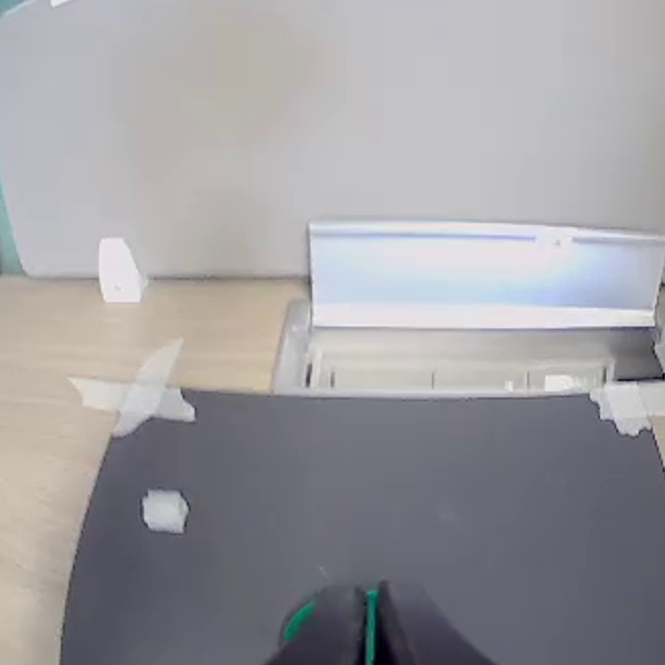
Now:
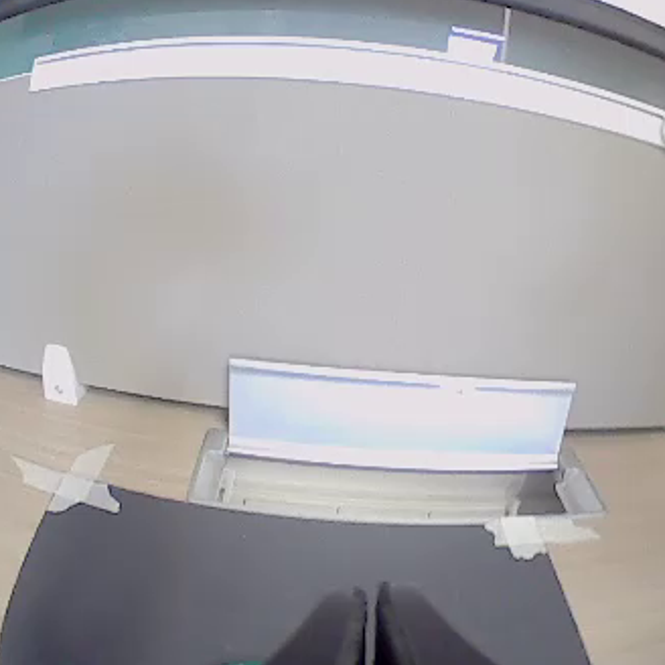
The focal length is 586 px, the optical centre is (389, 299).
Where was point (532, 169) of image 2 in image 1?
[609, 21]
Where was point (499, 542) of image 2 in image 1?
[605, 415]
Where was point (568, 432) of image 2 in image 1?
[664, 287]
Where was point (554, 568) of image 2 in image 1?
[658, 447]
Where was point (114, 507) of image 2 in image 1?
[189, 415]
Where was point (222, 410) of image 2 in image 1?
[303, 279]
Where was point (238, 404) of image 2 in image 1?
[321, 270]
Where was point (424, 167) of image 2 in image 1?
[499, 17]
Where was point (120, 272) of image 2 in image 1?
[177, 154]
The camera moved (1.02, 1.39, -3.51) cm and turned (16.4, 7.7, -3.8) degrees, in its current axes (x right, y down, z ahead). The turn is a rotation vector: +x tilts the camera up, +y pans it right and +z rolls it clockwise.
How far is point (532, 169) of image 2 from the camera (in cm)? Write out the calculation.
Same point in image 1: (609, 21)
Lens distortion: too large to triangulate
Depth by eye ≈ 45.1 cm
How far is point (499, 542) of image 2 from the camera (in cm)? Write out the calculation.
Same point in image 1: (605, 415)
Lens distortion: too large to triangulate
Depth by eye ≈ 40.1 cm
